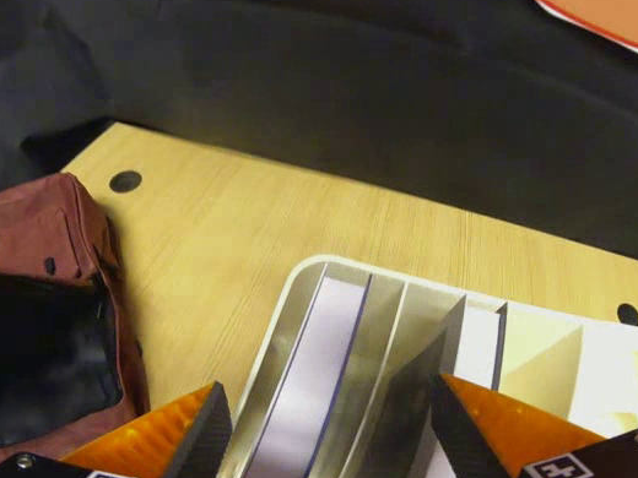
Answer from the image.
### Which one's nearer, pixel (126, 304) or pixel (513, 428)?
Pixel (513, 428).

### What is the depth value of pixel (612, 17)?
22.9 centimeters.

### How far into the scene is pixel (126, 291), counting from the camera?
47.7 centimeters.

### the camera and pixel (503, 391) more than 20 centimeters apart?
Yes.

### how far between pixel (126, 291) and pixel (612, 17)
65.4 centimeters.

